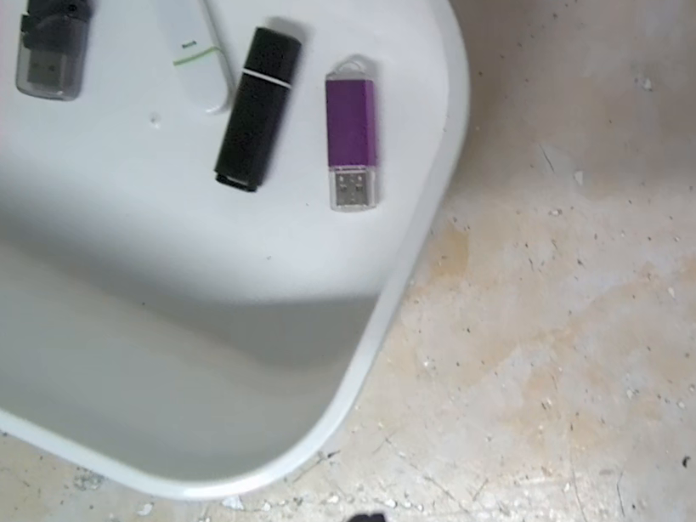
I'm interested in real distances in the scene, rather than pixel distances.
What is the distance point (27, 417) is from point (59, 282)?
0.251 ft

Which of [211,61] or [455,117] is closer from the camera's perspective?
[455,117]

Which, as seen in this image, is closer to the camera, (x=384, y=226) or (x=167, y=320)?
(x=384, y=226)

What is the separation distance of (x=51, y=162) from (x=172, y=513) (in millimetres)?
137

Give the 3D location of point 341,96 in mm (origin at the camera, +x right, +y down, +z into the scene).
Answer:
(0, -58, 222)

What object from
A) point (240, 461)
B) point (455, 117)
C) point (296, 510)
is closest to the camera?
point (455, 117)

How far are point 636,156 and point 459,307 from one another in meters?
0.089

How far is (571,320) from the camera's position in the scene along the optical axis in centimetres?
21.2

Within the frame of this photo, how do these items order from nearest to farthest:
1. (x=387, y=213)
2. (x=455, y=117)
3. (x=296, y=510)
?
(x=455, y=117) → (x=387, y=213) → (x=296, y=510)

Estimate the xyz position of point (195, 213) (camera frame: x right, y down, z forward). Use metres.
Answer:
(-0.054, -0.018, 0.249)

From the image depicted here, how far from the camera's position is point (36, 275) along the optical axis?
10.15 inches

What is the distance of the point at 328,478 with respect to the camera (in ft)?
0.804

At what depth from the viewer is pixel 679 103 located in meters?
0.194

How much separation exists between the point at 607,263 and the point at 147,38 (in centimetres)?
19.6

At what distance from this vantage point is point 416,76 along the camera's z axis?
221mm

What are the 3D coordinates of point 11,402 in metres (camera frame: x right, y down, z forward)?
(-0.089, 0.036, 0.199)

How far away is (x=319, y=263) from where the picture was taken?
237 mm

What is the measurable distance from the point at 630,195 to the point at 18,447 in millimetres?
261

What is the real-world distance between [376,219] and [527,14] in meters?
0.095

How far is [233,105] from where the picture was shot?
242 mm

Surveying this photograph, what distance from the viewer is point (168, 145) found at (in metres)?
0.250

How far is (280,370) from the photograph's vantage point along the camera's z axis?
239 millimetres
